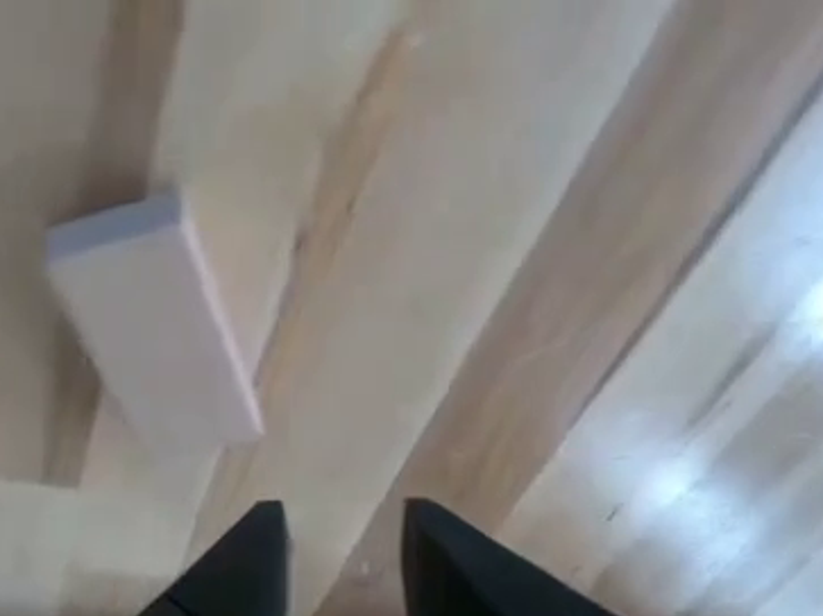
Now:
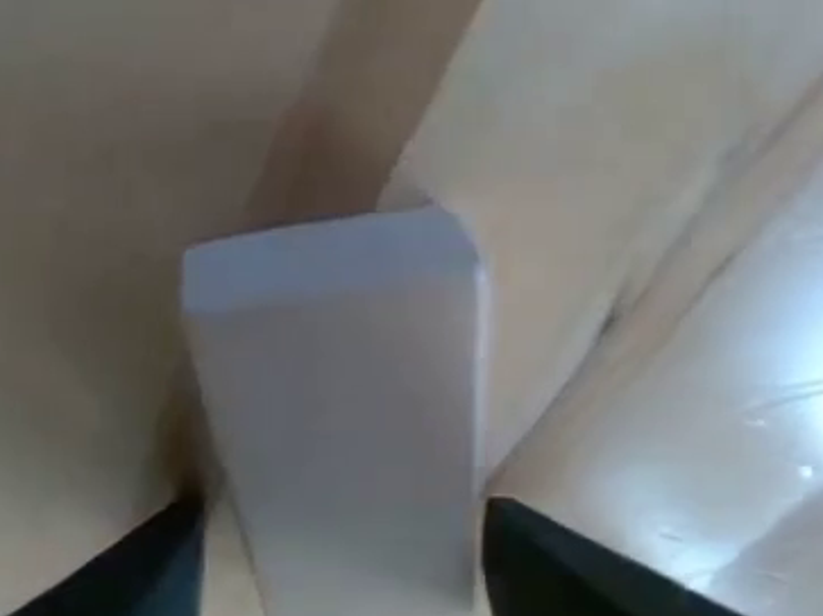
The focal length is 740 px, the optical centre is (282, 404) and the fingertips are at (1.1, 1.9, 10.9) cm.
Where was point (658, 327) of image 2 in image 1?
[327, 246]
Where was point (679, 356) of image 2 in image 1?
[350, 262]
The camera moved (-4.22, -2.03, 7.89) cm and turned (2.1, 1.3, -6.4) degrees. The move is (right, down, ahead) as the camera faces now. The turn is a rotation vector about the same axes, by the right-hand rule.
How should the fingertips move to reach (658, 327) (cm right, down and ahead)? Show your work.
Match in image 1: (327, 246)
Lens distortion: small
Corrected for the turn = (327, 246) rotated by (-2.1, -1.3, 6.4) degrees = (326, 279)
Shift in x = 326 - 658 = -332 px
Pixels from centre = 326 - 282 = 44 px
Depth = (focal length * move right - pixels from centre * move ahead) / shift = (740 * (-4.22) - 44 * 7.89) / (-332) = (-3122.8 - 347.16) / (-332) = -3469.96 / (-332) = 10.5 cm
Right of the camera = (x - centre x) * depth / focal length = (658 - 282) * 10.5 / 740 = 5.3 cm
Down from the camera = (y - centre y) * depth / focal length = (327 - 404) * 10.5 / 740 = -1.1 cm
From the fingertips = (right, down, depth) - fingertips = (5.3, -1.1, 10.5) - (1.1, 1.9, 10.9) = (4.2, -3.0, -0.4) cm
Between the fingers? no
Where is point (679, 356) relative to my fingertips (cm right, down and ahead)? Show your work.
Match in image 1: (350, 262)
Lens distortion: small
Corrected for the turn = (350, 262) rotated by (-2.1, -1.3, 6.4) degrees = (347, 298)
Shift in x = 347 - 679 = -332 px
Pixels from centre = 347 - 282 = 65 px
Depth = (focal length * move right - pixels from centre * move ahead) / shift = (740 * (-4.22) - 65 * 7.89) / (-332) = (-3122.8 - 512.85) / (-332) = -3635.65 / (-332) = 11.0 cm
Right of the camera = (x - centre x) * depth / focal length = (679 - 282) * 11.0 / 740 = 5.9 cm
Down from the camera = (y - centre y) * depth / focal length = (356 - 404) * 11.0 / 740 = -0.7 cm
From the fingertips = (right, down, depth) - fingertips = (5.9, -0.7, 11.0) - (1.1, 1.9, 10.9) = (4.8, -2.6, 0.1) cm
Between the fingers? no
